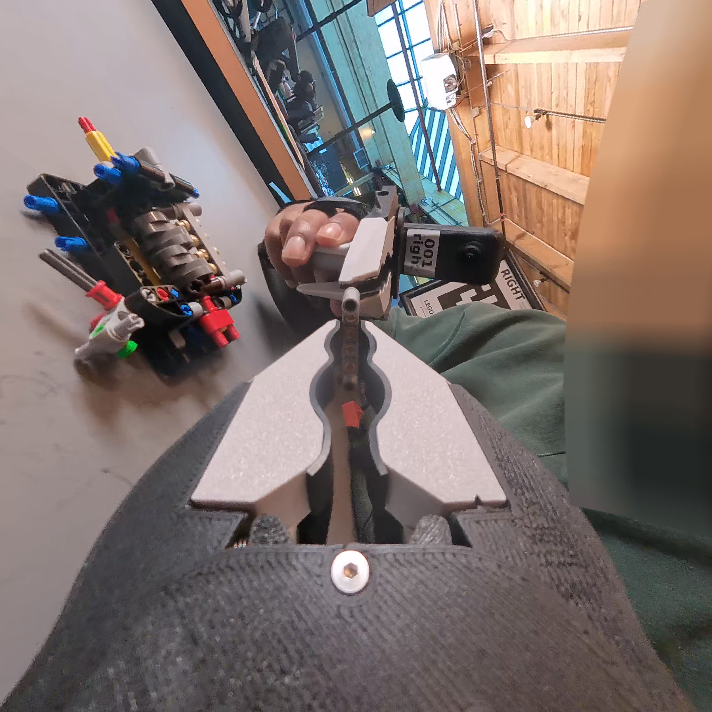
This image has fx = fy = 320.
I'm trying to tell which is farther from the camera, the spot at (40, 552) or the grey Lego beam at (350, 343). The grey Lego beam at (350, 343) is further away.
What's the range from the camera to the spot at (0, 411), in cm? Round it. It's about 8 cm away.
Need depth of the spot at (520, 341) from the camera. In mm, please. Looks like 402 mm.
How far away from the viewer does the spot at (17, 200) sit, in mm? Somewhere near 113 mm.
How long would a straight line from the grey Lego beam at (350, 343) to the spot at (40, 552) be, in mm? Around 107 mm.
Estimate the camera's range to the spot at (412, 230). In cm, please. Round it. The camera is 28 cm from the spot at (412, 230).
